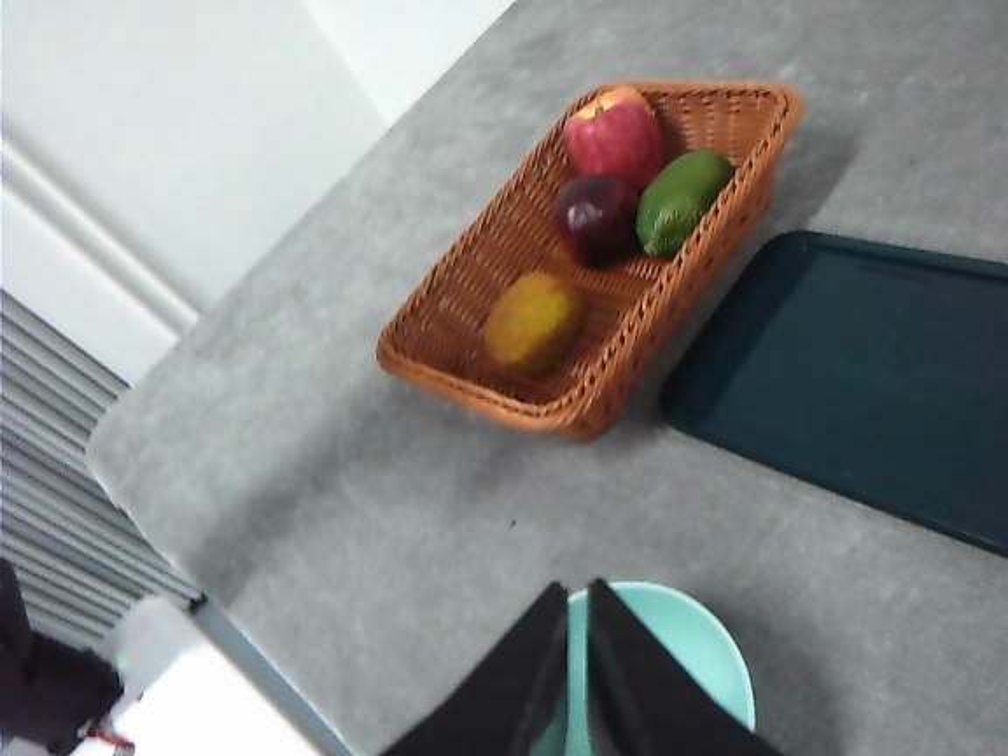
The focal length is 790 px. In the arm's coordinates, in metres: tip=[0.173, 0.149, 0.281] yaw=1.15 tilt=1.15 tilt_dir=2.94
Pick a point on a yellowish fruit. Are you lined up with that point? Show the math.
Yellowish fruit: at (534, 322)
Spot straight below the gripper: below the picture
Error right in the picture ≈ -0.119 m
Error up in the picture ≈ 0.315 m
Picture right, in the arm's axes = (cos(yaw), sin(yaw)) = (cos(1.15), sin(1.15)) = (0.408, 0.913)
Picture up, in the arm's axes = (-sin(yaw), cos(yaw)) = (-0.913, 0.408)
Move = error right · picture right + error up · picture up = -0.119 · (0.408, 0.913) + 0.315 · (-0.913, 0.408) = (-0.336, 0.020) m
Target = tip + move = (0.173, 0.149) + (-0.336, 0.020) = (-0.163, 0.169) m
Distance to move = √((-0.336)² + 0.020²) = 0.337 m
Lined up (within 0.02 m)? 0.337 ≥ 0.02, so no
